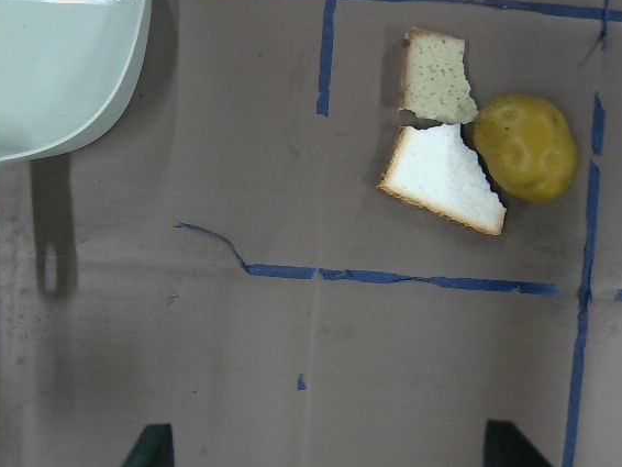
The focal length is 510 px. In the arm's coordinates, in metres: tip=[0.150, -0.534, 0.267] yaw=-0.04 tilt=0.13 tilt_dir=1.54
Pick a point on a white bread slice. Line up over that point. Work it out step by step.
White bread slice: at (434, 173)
Spot straight below the gripper: (305, 322)
Gap right in the image ~ 0.109 m
Gap up in the image ~ 0.123 m
Image right, in the arm's axes = (cos(yaw), sin(yaw)) = (cos(-0.04), sin(-0.04)) = (0.999, -0.040)
Image up, in the arm's axes = (-sin(yaw), cos(yaw)) = (0.040, 0.999)
Move = gap right * image right + gap up * image up = 0.109 * (0.999, -0.040) + 0.123 * (0.040, 0.999) = (0.114, 0.119) m
Target = tip + move = (0.150, -0.534) + (0.114, 0.119) = (0.264, -0.415) m
Length of the move = sqrt(0.114**2 + 0.119**2) = 0.165 m
Lined up before moving (within 0.02 m)? 0.165 >= 0.02, so no
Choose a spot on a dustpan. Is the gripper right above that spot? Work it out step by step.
Dustpan: at (39, 63)
Spot straight below the gripper: (305, 322)
Gap right in the image ~ -0.217 m
Gap up in the image ~ 0.224 m
Image right, in the arm's axes = (cos(yaw), sin(yaw)) = (cos(-0.04), sin(-0.04)) = (0.999, -0.040)
Image up, in the arm's axes = (-sin(yaw), cos(yaw)) = (0.040, 0.999)
Move = gap right * image right + gap up * image up = -0.217 * (0.999, -0.040) + 0.224 * (0.040, 0.999) = (-0.208, 0.232) m
Target = tip + move = (0.150, -0.534) + (-0.208, 0.232) = (-0.058, -0.302) m
Length of the move = sqrt((-0.208)**2 + 0.232**2) = 0.312 m
Lined up (within 0.02 m)? 0.312 >= 0.02, so no
